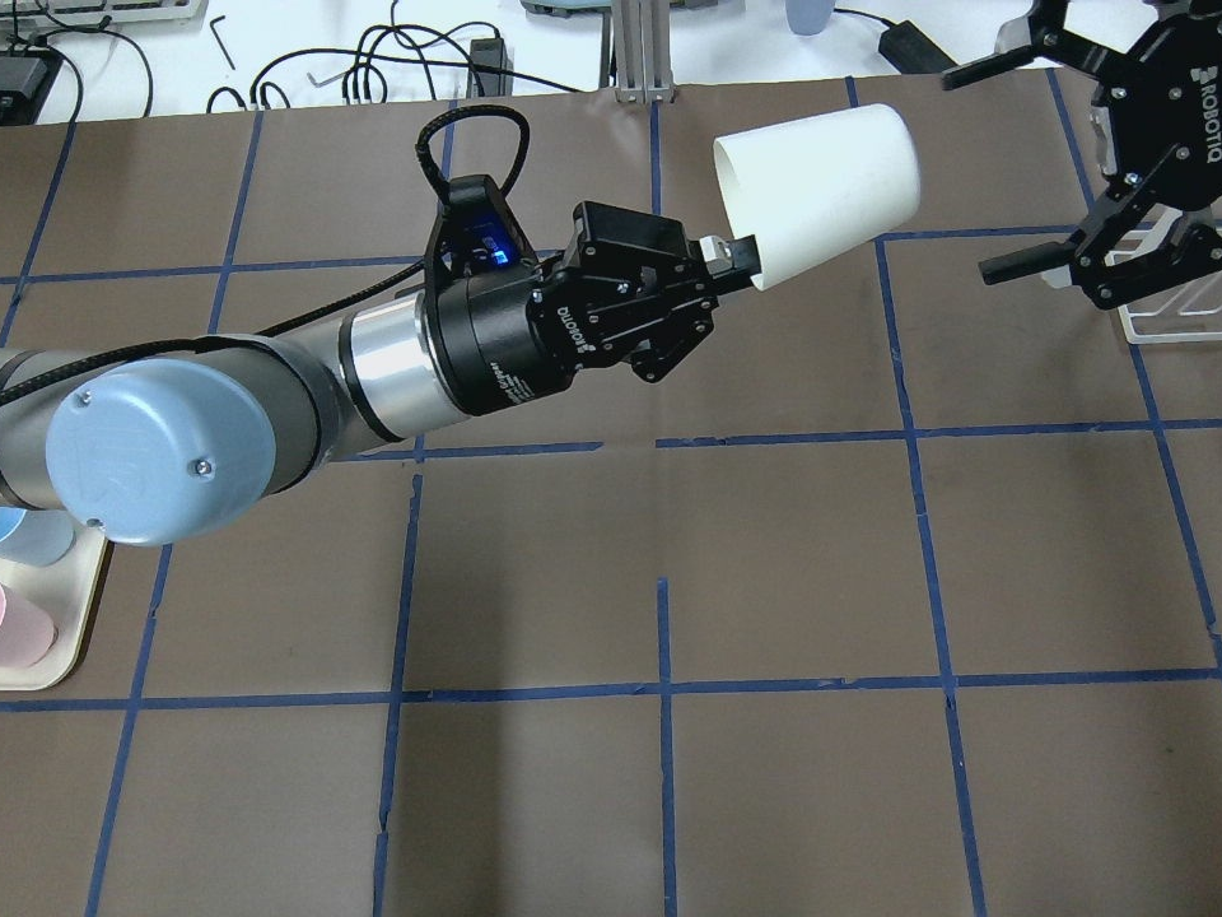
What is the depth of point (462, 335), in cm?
45.6
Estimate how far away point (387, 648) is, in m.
0.813
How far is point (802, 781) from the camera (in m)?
0.747
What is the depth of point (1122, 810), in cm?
72.5
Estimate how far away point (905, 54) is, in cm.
115.4
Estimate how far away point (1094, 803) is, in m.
0.728
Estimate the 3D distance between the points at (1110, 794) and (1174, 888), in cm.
7.8
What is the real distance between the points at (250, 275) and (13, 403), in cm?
66.0
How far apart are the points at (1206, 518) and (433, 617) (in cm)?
72.4
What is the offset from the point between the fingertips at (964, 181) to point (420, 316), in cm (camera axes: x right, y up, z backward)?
-26.9, -5.8, -4.1
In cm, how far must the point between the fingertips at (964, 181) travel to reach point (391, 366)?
29.9
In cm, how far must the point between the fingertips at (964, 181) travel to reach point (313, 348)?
33.9
